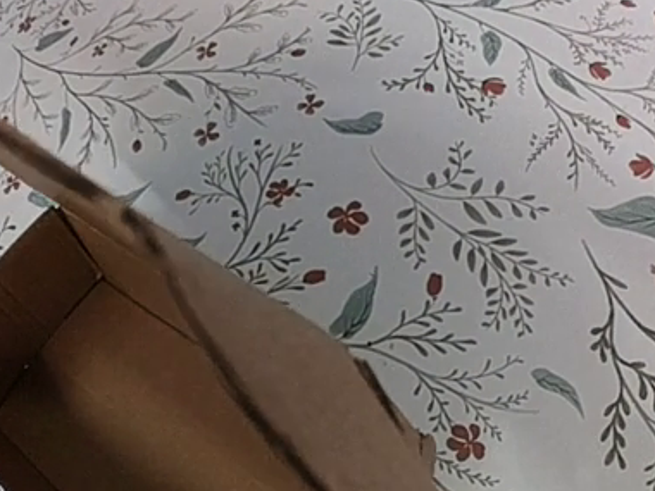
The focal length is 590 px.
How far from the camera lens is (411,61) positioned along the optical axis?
0.280 meters

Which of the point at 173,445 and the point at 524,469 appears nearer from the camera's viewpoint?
the point at 524,469

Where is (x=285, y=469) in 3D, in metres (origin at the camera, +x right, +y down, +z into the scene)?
(-0.016, 0.083, 0.206)

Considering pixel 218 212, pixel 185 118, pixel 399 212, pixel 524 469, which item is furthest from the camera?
pixel 185 118

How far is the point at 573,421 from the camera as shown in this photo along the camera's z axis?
0.191 m

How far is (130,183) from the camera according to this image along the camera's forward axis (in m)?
0.292

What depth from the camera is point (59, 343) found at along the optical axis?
249 millimetres

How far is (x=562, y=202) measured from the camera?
9.00 inches

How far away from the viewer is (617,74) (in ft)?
0.814

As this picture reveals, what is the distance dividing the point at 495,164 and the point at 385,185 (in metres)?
0.048

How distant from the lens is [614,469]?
180 millimetres

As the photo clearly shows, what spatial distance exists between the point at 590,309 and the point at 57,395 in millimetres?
226

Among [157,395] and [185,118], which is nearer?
[157,395]

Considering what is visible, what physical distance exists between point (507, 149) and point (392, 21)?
0.333 ft

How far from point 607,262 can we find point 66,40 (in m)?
0.365

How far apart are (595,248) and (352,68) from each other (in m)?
0.147

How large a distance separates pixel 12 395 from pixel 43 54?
0.251 m

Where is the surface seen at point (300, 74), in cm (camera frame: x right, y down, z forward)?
(-1.4, -8.8, 29.3)

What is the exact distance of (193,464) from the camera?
21.2 cm

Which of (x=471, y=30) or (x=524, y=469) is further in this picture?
(x=471, y=30)

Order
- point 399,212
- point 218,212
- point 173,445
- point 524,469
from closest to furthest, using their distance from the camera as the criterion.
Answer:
1. point 524,469
2. point 173,445
3. point 399,212
4. point 218,212

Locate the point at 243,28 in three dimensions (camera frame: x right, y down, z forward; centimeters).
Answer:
(-4.8, -12.5, 32.2)

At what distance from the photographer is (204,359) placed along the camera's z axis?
231mm
